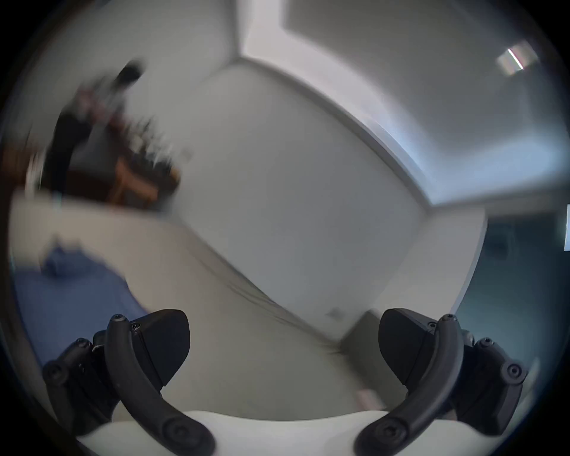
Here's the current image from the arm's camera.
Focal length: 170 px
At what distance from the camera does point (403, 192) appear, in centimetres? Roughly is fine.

157 centimetres

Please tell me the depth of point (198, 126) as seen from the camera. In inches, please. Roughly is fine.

55 inches

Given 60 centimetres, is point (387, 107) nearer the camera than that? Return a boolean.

false

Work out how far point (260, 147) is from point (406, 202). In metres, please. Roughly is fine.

1.67 metres

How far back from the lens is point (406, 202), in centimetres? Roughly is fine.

157 centimetres

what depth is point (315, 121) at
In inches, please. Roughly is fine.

59 inches

